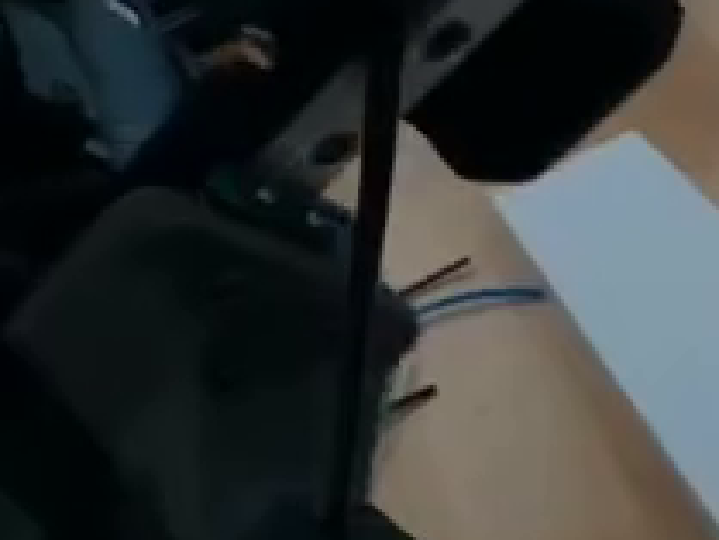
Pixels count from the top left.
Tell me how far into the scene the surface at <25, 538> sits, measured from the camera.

15.2 cm

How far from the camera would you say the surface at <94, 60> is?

17.8 cm

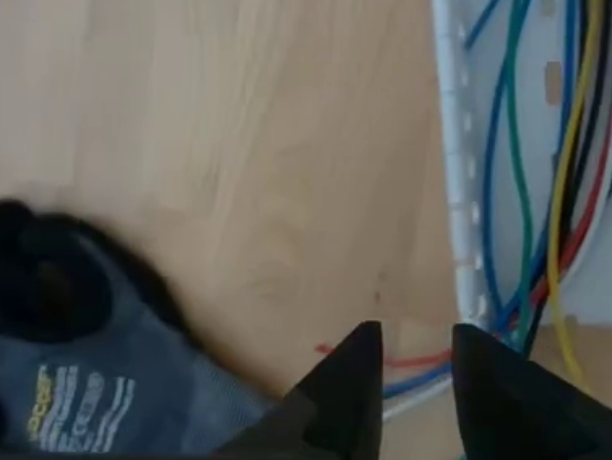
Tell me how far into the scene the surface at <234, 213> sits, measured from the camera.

22.5 cm

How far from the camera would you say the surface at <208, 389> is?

21.7 cm

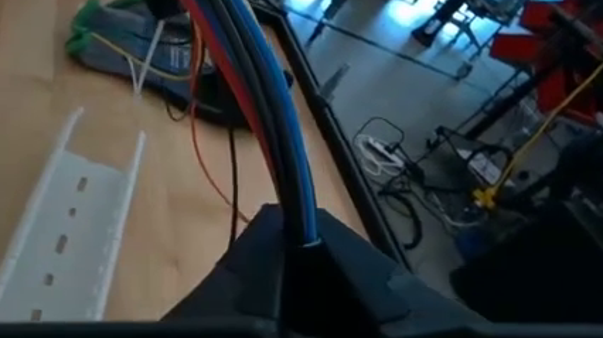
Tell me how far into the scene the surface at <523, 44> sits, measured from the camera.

363.9 cm

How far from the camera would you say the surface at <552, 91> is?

285.2 cm

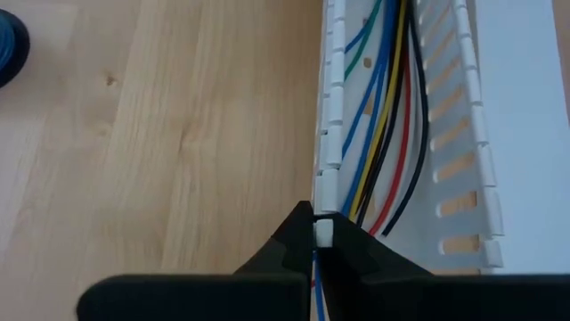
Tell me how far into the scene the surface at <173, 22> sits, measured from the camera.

19.8 cm

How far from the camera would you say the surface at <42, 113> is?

18.1 cm

